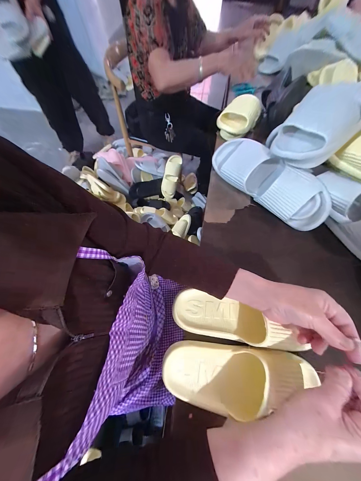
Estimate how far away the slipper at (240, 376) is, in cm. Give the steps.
Edges: (162, 365), (320, 384)
True size parallel to the image plane: about 26.7 cm
Size in pixels = sqrt((320 - 162)^2 + (384 - 365)^2) = 159 px
Focal length: about 170 px
Depth = focal length * true size / size in pixels = 170 * 26.7 / 159 = 28.5 cm
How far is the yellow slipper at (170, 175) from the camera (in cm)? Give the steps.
Edges: (177, 154), (166, 200)
True size parallel to the image plane: about 33.1 cm
Size in pixels = sqrt((177 - 166)^2 + (200 - 154)^2) = 47 px
Depth = focal length * true size / size in pixels = 170 * 33.1 / 47 = 119.7 cm
